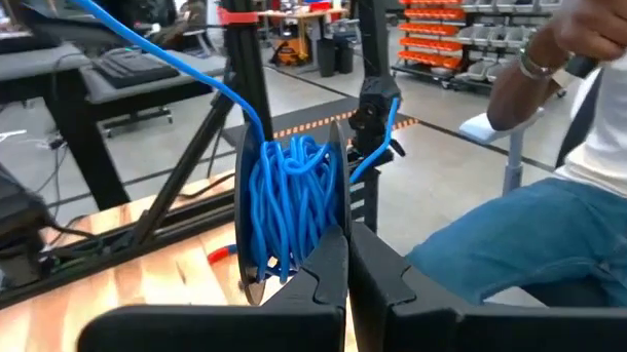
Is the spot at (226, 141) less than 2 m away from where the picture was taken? no
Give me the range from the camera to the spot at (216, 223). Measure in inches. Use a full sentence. The distance between the lens and the spot at (216, 223) is 22.2 in.
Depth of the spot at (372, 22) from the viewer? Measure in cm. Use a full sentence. The range from the camera to the spot at (372, 22) is 60.2 cm.
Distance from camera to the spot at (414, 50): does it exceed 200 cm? yes
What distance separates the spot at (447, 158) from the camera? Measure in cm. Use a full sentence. In this image, the depth of the spot at (447, 158) is roughly 226.4 cm.
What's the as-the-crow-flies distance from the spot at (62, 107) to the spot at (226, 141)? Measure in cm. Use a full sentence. The spot at (62, 107) and the spot at (226, 141) are 207.7 cm apart.
